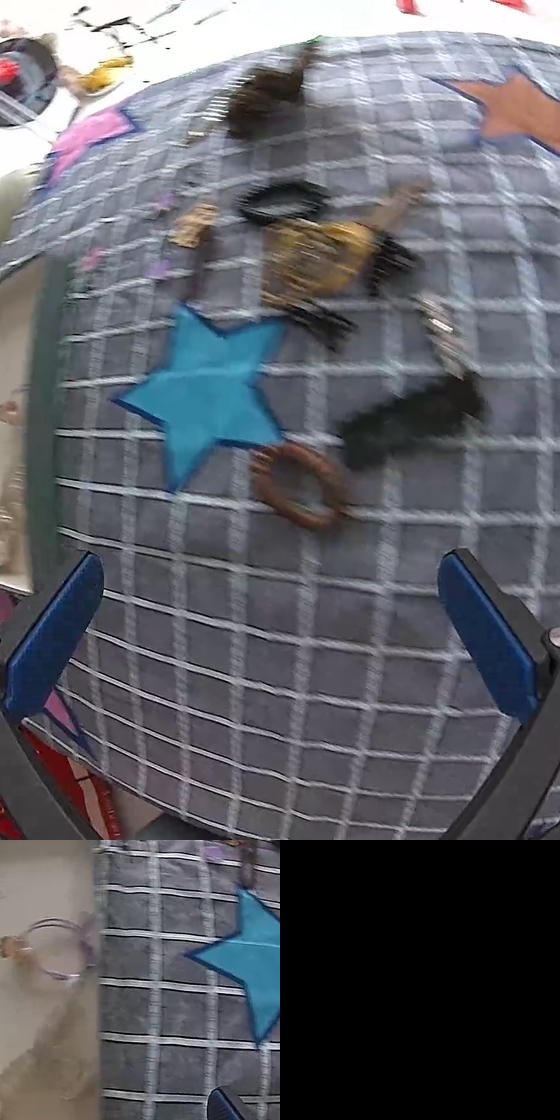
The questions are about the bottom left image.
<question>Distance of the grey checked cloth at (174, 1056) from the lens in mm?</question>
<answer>221 mm</answer>
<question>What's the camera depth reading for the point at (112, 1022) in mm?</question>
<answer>228 mm</answer>
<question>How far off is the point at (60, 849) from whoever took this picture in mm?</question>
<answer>262 mm</answer>
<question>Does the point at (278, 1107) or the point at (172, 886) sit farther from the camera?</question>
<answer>The point at (172, 886)</answer>
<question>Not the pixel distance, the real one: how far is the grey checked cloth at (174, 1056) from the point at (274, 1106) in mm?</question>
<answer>88 mm</answer>
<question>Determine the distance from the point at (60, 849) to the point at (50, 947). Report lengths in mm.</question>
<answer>95 mm</answer>
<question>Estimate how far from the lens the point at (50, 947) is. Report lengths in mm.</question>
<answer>236 mm</answer>
